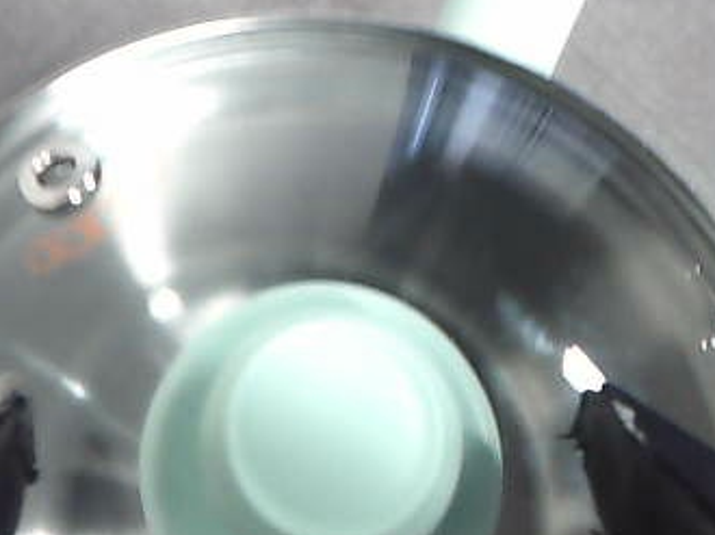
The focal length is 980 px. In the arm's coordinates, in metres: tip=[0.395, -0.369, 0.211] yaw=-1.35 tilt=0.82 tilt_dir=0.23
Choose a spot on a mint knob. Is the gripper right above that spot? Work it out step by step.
Mint knob: at (332, 432)
Spot straight below the gripper: (316, 419)
Offset right in the picture ≈ 0.002 m
Offset up in the picture ≈ -0.004 m
Picture right, in the arm's axes = (cos(yaw), sin(yaw)) = (cos(-1.35), sin(-1.35)) = (0.219, -0.976)
Picture up, in the arm's axes = (-sin(yaw), cos(yaw)) = (0.976, 0.219)
Move = offset right · picture right + offset up · picture up = 0.002 · (0.219, -0.976) + (-0.004) · (0.976, 0.219) = (-0.003, -0.003) m
New position = tip + move = (0.395, -0.369) + (-0.003, -0.003) = (0.392, -0.372) m
Length of the move = √((-0.003)² + (-0.003)²) = 0.004 m
Lined up (within 0.02 m)? 0.004 < 0.02, so yes
